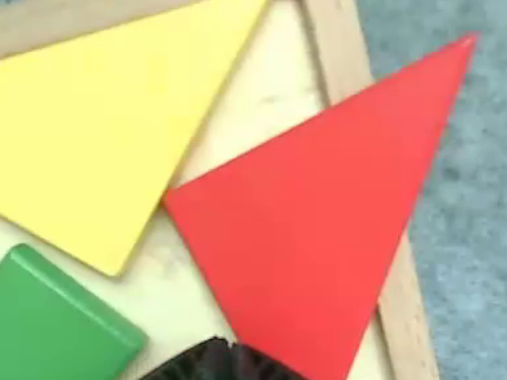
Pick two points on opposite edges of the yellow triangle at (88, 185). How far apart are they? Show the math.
True size ≈ 4.8 cm
Edge pixels: (48, 46), (114, 273)
Apparent size = √((114 − 48)² + (273 − 46)²) = 236 px
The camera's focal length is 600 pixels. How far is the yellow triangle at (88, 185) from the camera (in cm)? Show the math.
Distance from the camera = focal length × true size ÷ apparent size = 600 × 4.8 ÷ 236 = 12.2 cm
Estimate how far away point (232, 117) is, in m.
0.127
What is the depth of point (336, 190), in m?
0.122
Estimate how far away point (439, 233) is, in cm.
13.4
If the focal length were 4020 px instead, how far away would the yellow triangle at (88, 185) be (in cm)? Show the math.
Distance from the camera = focal length × true size ÷ apparent size = 4020 × 4.8 ÷ 236 = 81.8 cm
